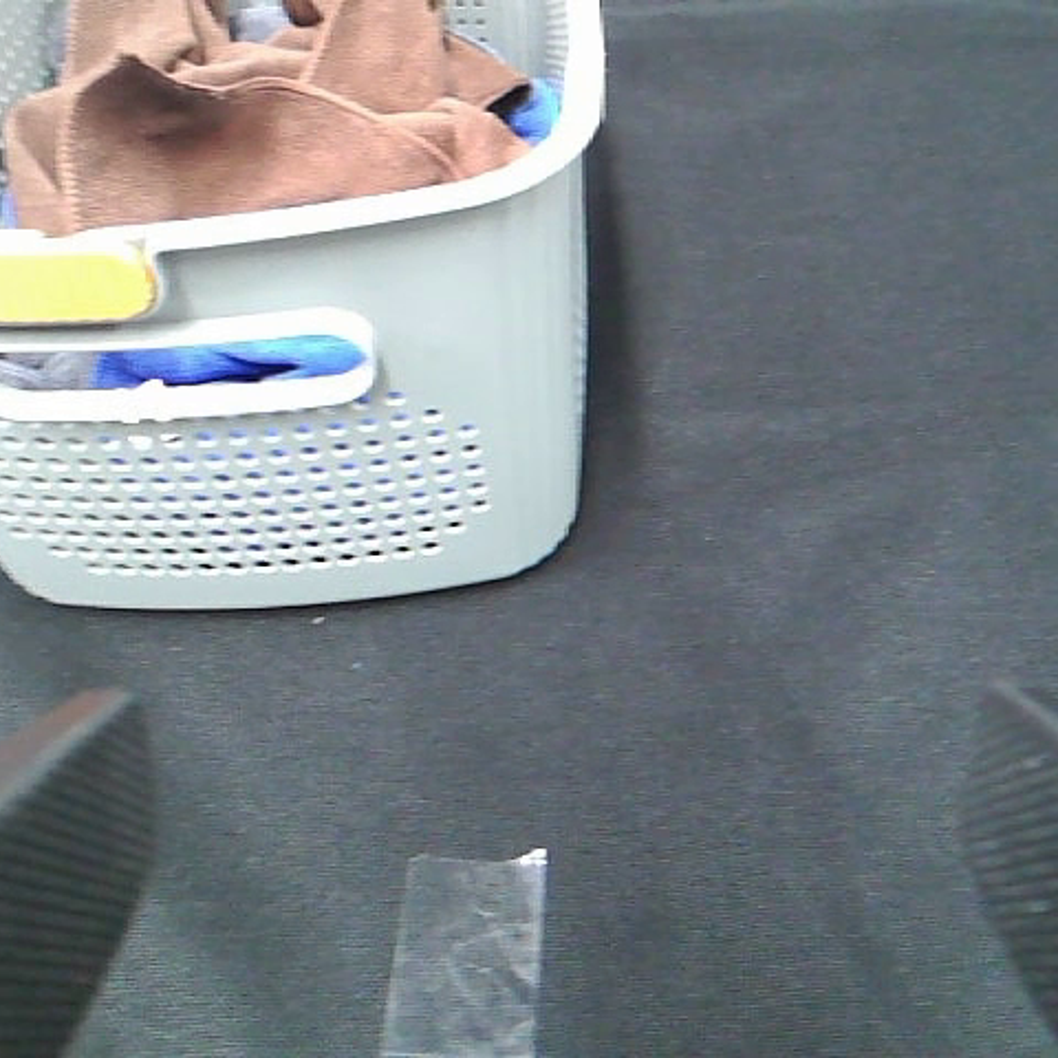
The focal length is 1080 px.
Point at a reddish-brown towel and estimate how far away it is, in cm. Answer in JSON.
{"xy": [258, 113], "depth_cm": 45.5}
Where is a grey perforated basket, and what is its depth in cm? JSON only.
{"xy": [303, 245], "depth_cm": 28.3}
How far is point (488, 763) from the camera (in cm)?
38.7
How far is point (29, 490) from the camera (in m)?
0.365
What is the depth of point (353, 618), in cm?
43.0
